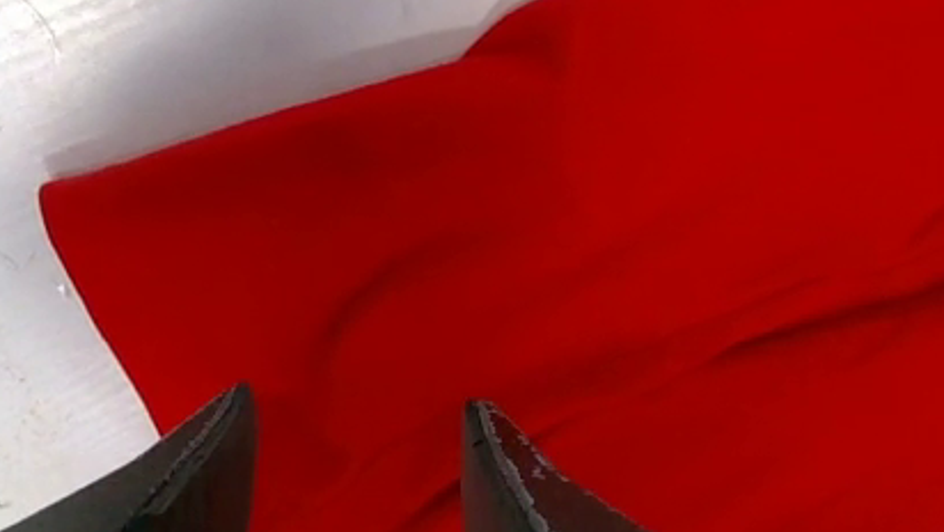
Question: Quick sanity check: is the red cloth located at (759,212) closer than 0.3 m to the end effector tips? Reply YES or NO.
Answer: YES.

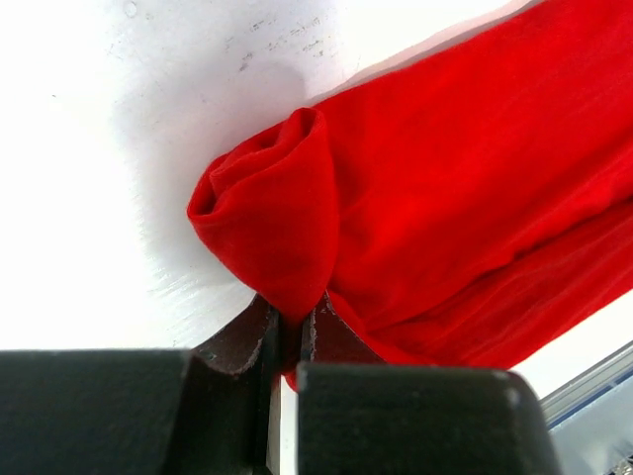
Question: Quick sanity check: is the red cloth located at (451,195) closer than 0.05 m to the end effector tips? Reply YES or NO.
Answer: NO.

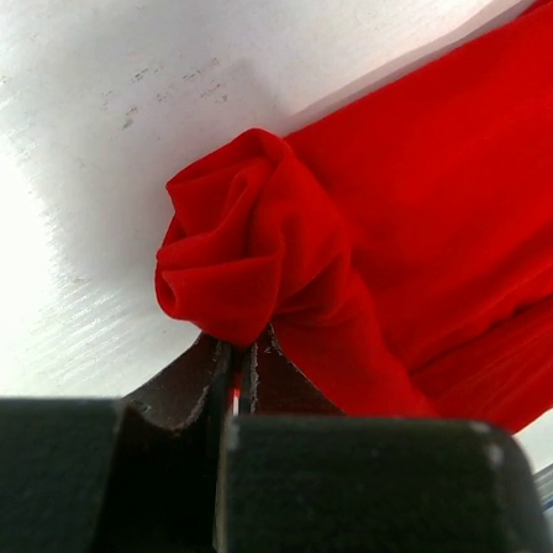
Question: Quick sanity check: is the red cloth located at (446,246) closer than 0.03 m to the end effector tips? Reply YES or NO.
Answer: NO.

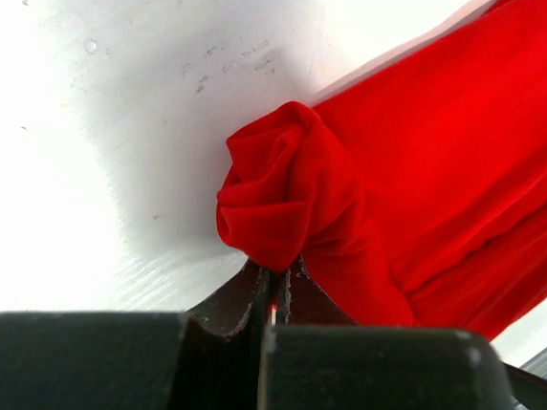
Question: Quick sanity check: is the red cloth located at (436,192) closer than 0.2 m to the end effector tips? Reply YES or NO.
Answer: YES.

